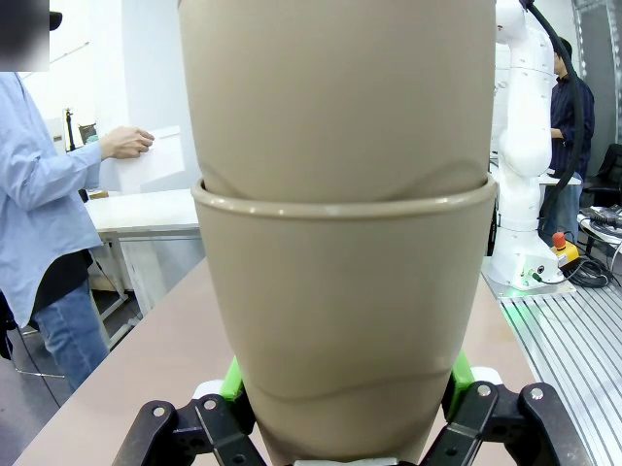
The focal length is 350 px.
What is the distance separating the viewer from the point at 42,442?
0.291 m

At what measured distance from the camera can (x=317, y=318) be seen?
0.073 metres

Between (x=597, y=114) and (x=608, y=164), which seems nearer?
(x=608, y=164)

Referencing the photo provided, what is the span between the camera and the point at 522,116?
65.7 centimetres

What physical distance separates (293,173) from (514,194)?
83.7 centimetres

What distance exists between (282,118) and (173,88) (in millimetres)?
2483

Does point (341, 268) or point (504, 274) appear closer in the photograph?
point (341, 268)

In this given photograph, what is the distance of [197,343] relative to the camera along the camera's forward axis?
497 mm

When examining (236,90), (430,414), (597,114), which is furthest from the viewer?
(597,114)

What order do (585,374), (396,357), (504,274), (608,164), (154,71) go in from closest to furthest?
(396,357) < (585,374) < (504,274) < (154,71) < (608,164)

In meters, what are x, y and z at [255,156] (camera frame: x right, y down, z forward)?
(-0.012, -0.018, 0.063)

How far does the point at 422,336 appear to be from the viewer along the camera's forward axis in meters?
0.078

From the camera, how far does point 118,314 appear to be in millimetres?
2337

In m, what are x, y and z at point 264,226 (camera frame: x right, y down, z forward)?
(-0.010, -0.005, 0.066)

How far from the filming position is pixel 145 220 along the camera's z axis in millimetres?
1250

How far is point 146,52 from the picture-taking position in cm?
172.7

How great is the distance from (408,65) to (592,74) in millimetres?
4315

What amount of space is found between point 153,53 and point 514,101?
6.787ft

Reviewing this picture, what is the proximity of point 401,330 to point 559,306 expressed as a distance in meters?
0.851

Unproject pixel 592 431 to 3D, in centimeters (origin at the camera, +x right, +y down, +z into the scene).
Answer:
(42.8, 28.1, 37.4)

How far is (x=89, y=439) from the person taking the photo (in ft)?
1.022

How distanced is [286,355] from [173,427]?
45 mm
